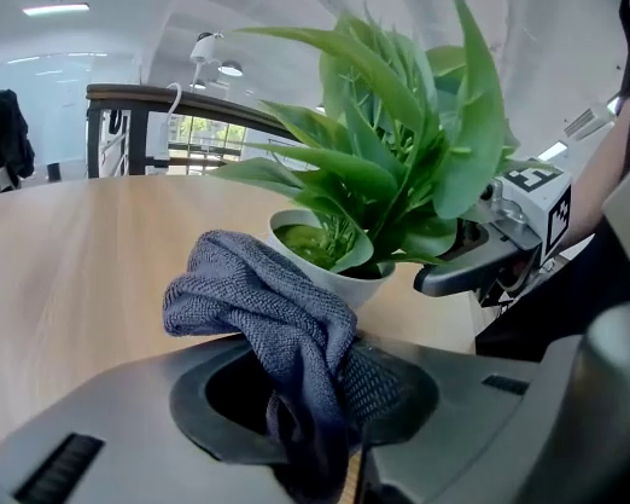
The camera is separated from pixel (156, 138) by 0.407 meters.
Of pixel (466, 283) and pixel (274, 122), the one nearer the lens is pixel (466, 283).
Of pixel (454, 274) and pixel (144, 162), the camera is farther from pixel (144, 162).
Pixel (146, 123) and pixel (187, 102) are 0.151 meters apart.
distance from pixel (466, 283) to pixel (274, 122) is roughly 0.885 meters
